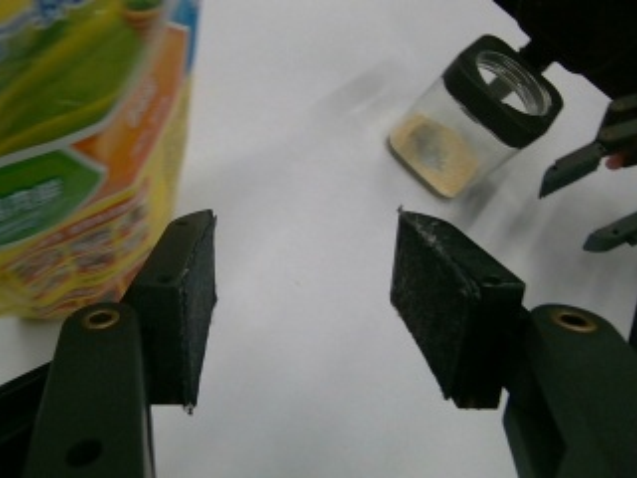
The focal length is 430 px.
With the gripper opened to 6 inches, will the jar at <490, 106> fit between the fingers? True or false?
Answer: True.
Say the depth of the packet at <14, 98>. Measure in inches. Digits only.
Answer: 3.4
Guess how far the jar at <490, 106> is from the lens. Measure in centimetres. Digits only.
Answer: 26.2
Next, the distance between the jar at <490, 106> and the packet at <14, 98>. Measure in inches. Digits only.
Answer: 10.4
